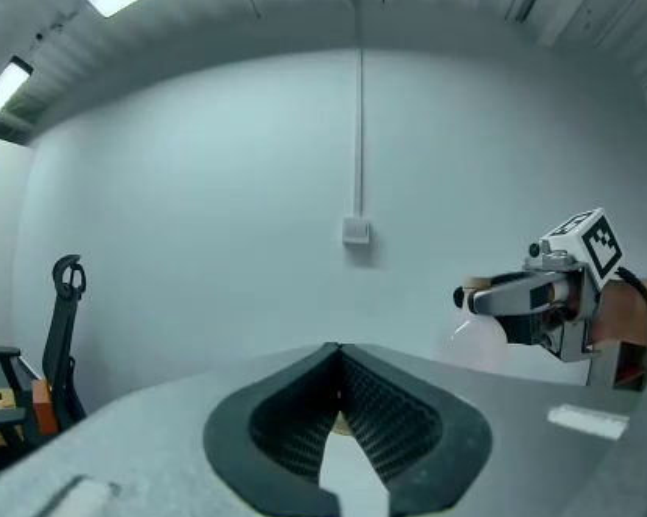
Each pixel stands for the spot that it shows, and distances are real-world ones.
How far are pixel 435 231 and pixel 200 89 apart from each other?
1300 millimetres

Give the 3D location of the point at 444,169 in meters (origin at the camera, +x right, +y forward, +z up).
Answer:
(0.440, 0.755, 0.318)

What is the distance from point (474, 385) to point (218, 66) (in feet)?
4.944

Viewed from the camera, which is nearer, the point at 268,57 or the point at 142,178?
the point at 268,57

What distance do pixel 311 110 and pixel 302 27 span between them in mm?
593

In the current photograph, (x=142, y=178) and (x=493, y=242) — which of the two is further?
(x=142, y=178)

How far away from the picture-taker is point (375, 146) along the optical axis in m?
0.799

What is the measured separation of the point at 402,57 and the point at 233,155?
0.872 m

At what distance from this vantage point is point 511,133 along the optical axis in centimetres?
71.2

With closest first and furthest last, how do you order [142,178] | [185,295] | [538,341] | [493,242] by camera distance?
[538,341], [493,242], [185,295], [142,178]

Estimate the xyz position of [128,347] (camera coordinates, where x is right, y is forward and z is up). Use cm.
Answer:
(-93.9, 94.6, -45.3)

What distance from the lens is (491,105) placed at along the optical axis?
2.388ft

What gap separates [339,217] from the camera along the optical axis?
2.649 feet

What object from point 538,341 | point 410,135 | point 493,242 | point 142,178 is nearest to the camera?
point 538,341

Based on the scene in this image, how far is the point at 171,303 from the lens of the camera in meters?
0.911

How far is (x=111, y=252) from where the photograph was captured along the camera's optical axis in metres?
0.999

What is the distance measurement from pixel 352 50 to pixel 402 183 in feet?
2.310

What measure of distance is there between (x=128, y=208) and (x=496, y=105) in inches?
70.20

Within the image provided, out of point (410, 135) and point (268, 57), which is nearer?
point (410, 135)

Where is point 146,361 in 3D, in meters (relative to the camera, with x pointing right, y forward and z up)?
(-0.816, 0.923, -0.494)

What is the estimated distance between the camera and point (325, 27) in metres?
0.866

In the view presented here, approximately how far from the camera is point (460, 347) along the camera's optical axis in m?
0.232

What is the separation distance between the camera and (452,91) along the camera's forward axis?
75.7 cm
